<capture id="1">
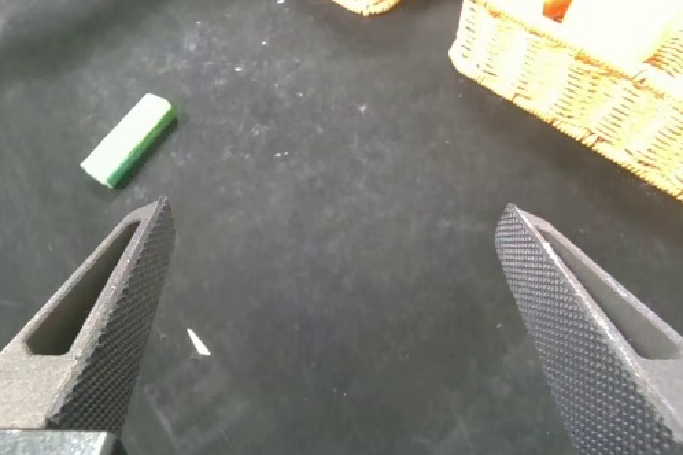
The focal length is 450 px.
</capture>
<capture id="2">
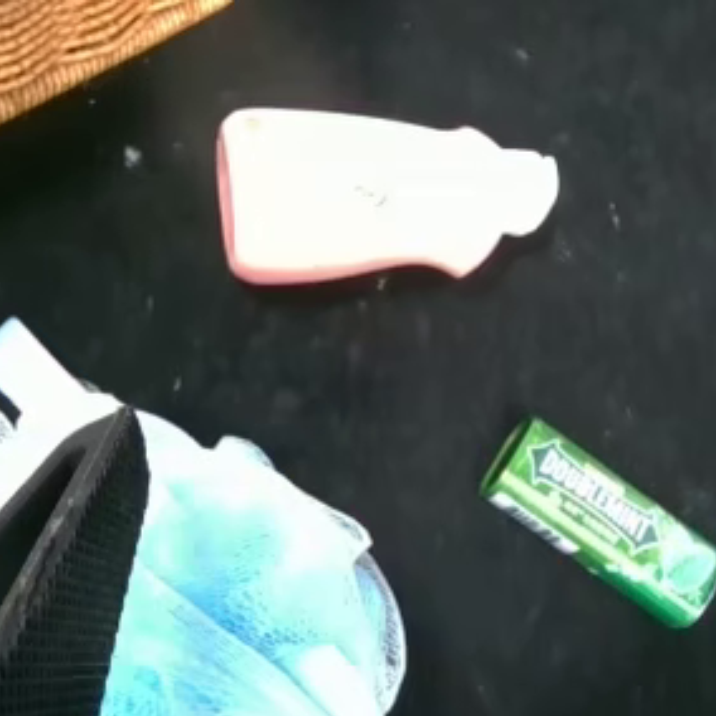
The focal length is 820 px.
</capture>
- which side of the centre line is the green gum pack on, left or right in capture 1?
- left
